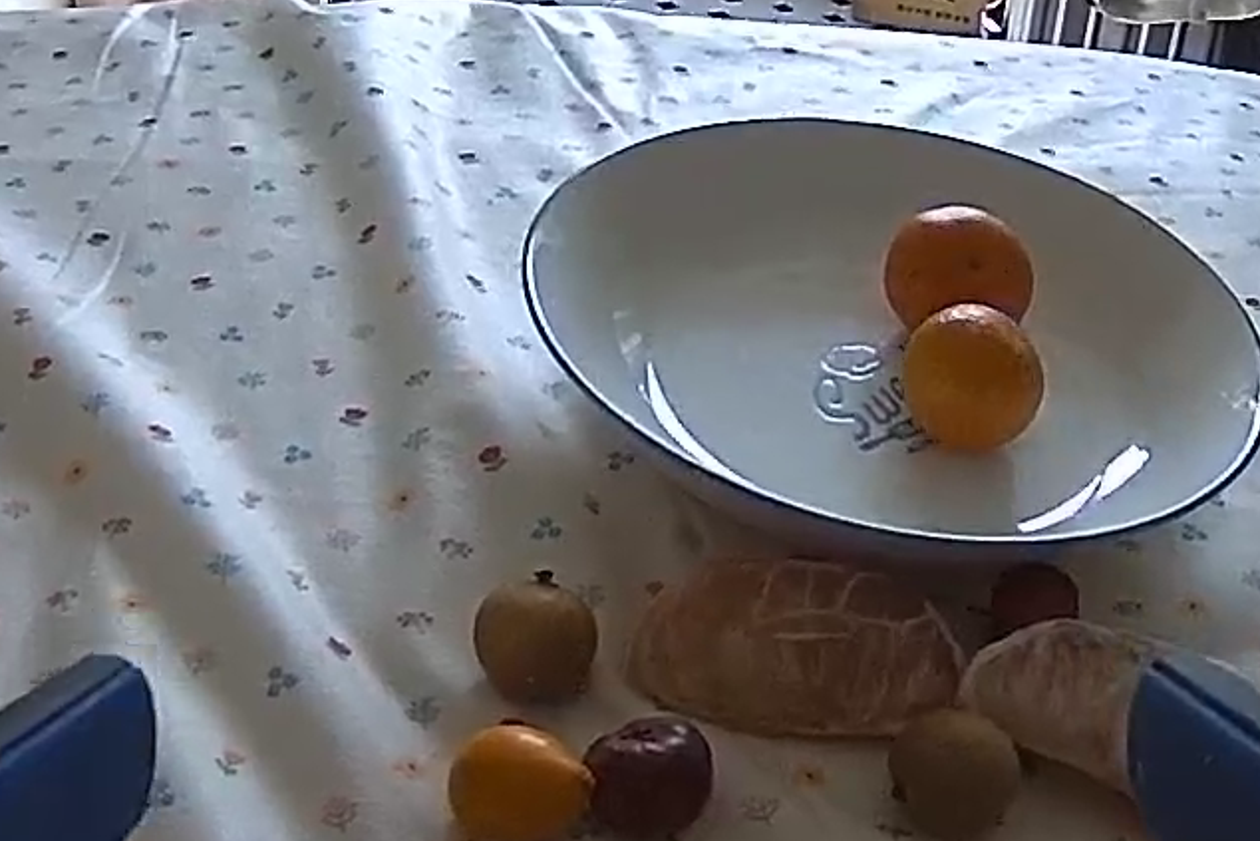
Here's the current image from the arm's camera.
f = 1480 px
1. How should the dark reddish fruit at (648,772) be displaced, using the camera's left/right, up/down and forward/back directions, so that it sits where the white bowl at (704,287) is? Give it in cm.
right 1.7, up 9.7, forward 16.2
2. Is a gripper opening of 4 centimeters too small to fit around the dark reddish fruit at (648,772)?
No.
